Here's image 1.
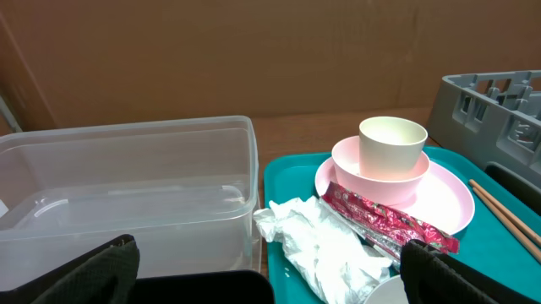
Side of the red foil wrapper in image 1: right.
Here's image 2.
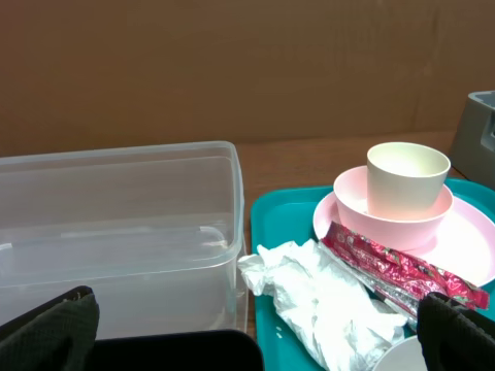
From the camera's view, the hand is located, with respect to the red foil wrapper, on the left.
